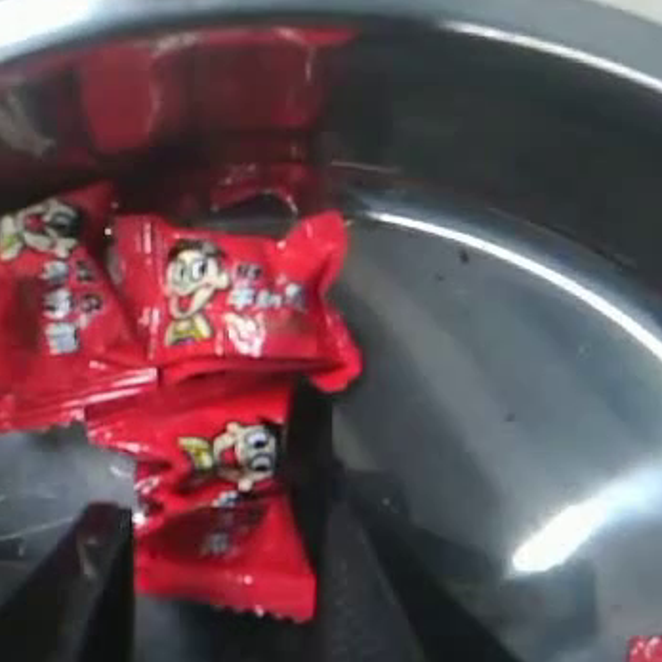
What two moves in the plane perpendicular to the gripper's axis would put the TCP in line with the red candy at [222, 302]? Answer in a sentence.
It's 0.1 in left and 1.1 in up in the gripper's frame.
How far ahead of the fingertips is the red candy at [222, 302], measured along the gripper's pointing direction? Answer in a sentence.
Along the tool axis, the red candy at [222, 302] sits beyond the tool tip by 0.9 in.
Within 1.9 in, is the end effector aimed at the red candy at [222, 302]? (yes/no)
Yes
